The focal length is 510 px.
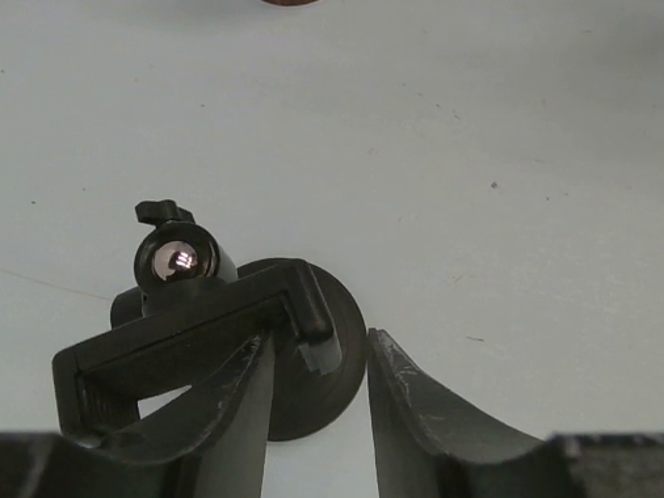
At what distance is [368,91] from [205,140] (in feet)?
0.404

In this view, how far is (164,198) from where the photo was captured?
1.180 feet

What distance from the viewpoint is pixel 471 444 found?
2.63 inches

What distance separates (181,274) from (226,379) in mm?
60

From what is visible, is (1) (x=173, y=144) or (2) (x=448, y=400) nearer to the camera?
(2) (x=448, y=400)

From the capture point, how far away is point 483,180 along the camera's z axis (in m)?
0.347

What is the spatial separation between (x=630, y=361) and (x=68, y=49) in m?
0.461

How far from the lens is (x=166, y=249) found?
0.508ft

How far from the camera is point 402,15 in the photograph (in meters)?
0.396

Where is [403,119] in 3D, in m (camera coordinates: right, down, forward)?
(0.050, -0.091, 0.366)

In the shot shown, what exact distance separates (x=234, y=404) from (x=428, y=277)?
25.3 cm

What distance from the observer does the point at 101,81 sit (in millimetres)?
396

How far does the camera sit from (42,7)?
425 millimetres

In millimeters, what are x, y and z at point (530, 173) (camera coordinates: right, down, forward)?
(133, -50, 346)

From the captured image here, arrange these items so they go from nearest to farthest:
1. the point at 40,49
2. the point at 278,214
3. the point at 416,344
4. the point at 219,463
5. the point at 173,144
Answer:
1. the point at 219,463
2. the point at 416,344
3. the point at 278,214
4. the point at 173,144
5. the point at 40,49

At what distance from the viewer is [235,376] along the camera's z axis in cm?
10.2

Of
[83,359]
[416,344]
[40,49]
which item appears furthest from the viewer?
[40,49]

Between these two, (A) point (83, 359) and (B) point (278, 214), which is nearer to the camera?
(A) point (83, 359)

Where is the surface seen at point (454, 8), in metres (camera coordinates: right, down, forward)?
(0.093, -0.182, 0.394)

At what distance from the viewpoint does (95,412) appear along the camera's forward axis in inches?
5.41

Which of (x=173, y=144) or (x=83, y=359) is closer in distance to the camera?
(x=83, y=359)

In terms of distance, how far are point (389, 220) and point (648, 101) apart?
200mm

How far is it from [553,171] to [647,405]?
157 mm
